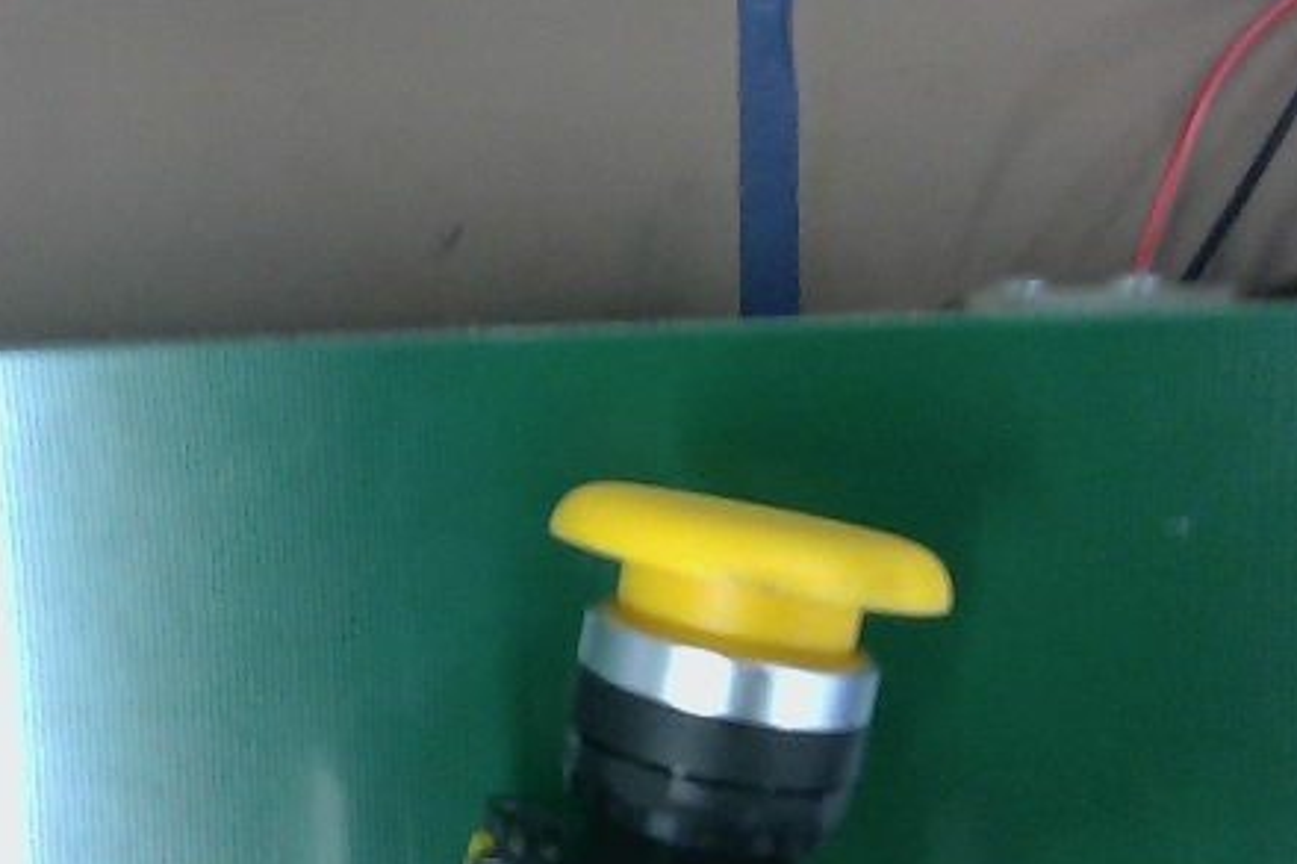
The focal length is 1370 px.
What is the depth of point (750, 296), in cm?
24.0
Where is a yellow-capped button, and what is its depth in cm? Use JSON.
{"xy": [729, 576], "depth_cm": 12.9}
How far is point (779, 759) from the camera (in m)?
0.129
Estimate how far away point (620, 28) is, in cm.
24.0
